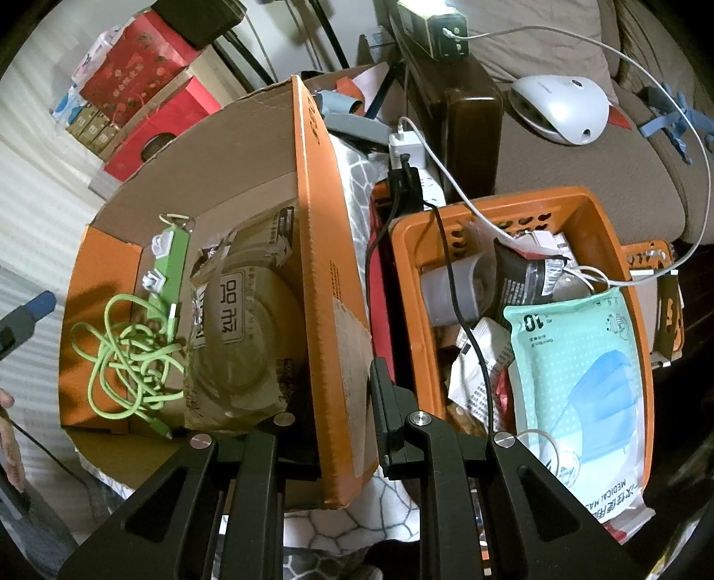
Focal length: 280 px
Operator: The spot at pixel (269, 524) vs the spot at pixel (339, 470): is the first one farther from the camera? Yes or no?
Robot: no
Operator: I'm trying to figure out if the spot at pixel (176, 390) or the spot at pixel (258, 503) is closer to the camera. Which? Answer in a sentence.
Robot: The spot at pixel (258, 503) is closer to the camera.
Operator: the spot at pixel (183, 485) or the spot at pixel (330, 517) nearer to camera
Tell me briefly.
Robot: Closer: the spot at pixel (183, 485)
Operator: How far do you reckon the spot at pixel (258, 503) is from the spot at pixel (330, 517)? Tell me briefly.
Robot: About 5.3 inches.
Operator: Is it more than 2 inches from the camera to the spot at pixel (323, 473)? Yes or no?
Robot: yes
